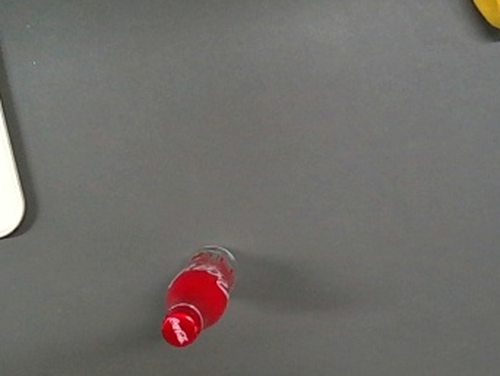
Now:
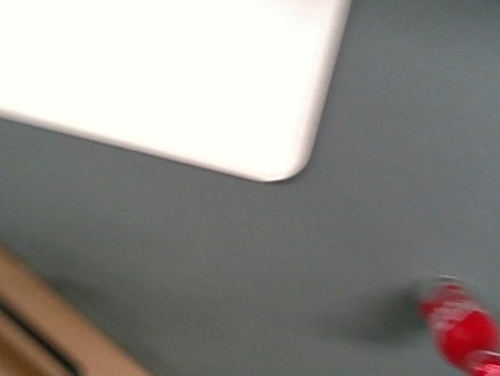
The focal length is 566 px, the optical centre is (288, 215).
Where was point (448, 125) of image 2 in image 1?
[137, 113]
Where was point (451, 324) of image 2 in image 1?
[172, 290]
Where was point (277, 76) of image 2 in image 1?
out of view
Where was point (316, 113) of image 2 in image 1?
[20, 155]
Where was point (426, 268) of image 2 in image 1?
[184, 246]
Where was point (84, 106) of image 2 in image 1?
out of view
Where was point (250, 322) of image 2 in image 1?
[59, 365]
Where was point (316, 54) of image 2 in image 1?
out of view
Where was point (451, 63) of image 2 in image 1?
[112, 59]
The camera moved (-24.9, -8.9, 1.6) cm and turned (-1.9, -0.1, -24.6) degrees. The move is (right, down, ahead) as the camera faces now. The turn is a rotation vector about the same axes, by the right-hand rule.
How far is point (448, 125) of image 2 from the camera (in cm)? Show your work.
Same point in image 1: (137, 113)
Lens distortion: small
Corrected for the turn = (137, 113) rotated by (1.9, 0.1, 24.6) degrees = (197, 40)
Disparity in x = 197 - 448 = -251 px
Pixels from centre = 197 - 288 = -91 px
Depth = (focal length * move right - pixels from centre * move ahead) / disparity = (566 * (-24.9) - (-91) * 1.6) / (-251) = (-14093.4 - (-145.6)) / (-251) = -13947.8 / (-251) = 55.6 cm
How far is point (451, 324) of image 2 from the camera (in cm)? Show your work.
Same point in image 1: (172, 290)
Lens distortion: small
Corrected for the turn = (172, 290) rotated by (1.9, 0.1, 24.6) degrees = (157, 217)
Disparity in x = 157 - 451 = -294 px
Pixels from centre = 157 - 288 = -131 px
Depth = (focal length * move right - pixels from centre * move ahead) / disparity = (566 * (-24.9) - (-131) * 1.6) / (-294) = (-14093.4 - (-209.6)) / (-294) = -13883.8 / (-294) = 47.2 cm
